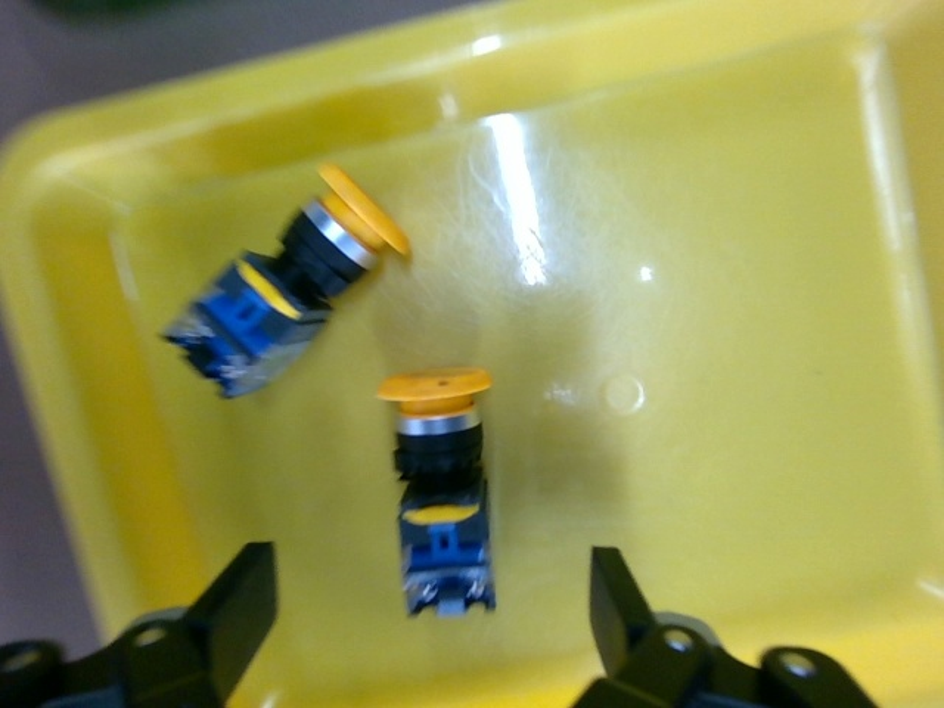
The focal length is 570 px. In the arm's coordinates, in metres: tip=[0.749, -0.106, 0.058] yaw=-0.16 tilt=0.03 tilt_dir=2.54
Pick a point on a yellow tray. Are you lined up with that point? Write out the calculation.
Yellow tray: pixel (670, 207)
Spot straight below the gripper: (442, 536)
Gap right in the image ≈ 0.081 m
Gap up in the image ≈ 0.107 m
Image right, in the arm's axes = (cos(yaw), sin(yaw)) = (cos(-0.16), sin(-0.16)) = (0.987, -0.159)
Image up, in the arm's axes = (-sin(yaw), cos(yaw)) = (0.159, 0.987)
Move = gap right × image right + gap up × image up = 0.081 × (0.987, -0.159) + 0.107 × (0.159, 0.987) = (0.097, 0.093) m
Goal = tip + move = (0.749, -0.106) + (0.097, 0.093) = (0.846, -0.013) m
Distance to move = √(0.097² + 0.093²) = 0.134 m
Lined up (within 0.02 m)? 0.134 ≥ 0.02, so no
